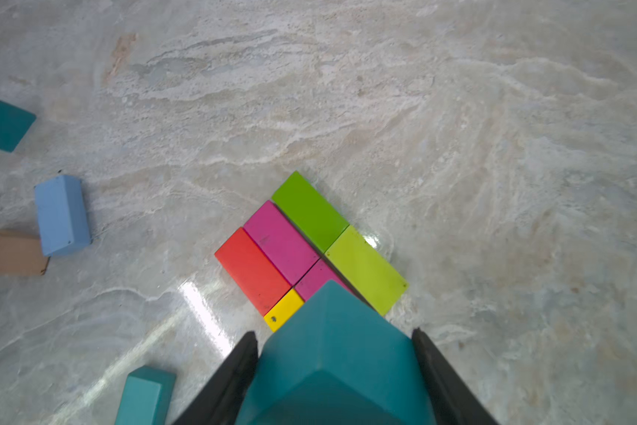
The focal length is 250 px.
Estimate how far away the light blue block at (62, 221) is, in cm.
20.2
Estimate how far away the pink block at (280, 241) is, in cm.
19.2
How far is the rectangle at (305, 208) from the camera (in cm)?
19.4
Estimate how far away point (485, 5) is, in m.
0.236
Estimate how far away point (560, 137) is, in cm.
21.0
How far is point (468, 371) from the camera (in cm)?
18.4
